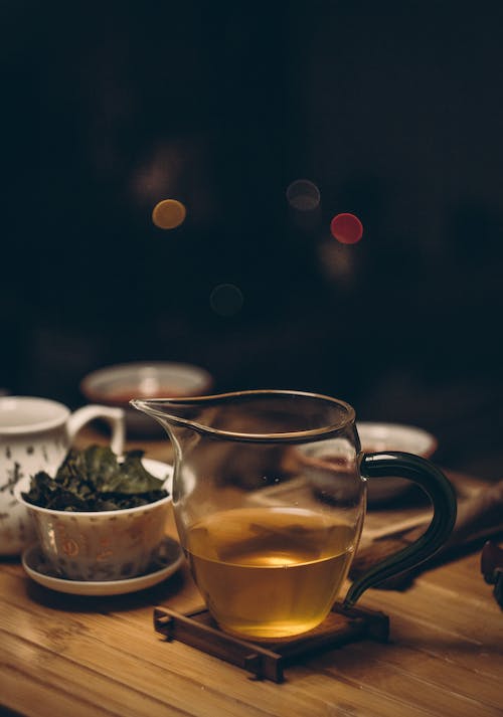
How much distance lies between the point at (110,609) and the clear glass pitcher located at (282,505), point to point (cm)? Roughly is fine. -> roughly 9 cm
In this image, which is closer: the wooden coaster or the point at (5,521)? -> the wooden coaster
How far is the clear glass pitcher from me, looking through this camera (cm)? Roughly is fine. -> roughly 58 cm
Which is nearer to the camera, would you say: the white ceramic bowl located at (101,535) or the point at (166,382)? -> the white ceramic bowl located at (101,535)
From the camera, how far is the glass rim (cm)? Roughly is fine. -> roughly 56 cm
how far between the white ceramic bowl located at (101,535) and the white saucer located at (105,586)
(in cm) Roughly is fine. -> roughly 2 cm
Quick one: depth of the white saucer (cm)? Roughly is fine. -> roughly 61 cm
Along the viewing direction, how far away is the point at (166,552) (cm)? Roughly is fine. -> roughly 66 cm
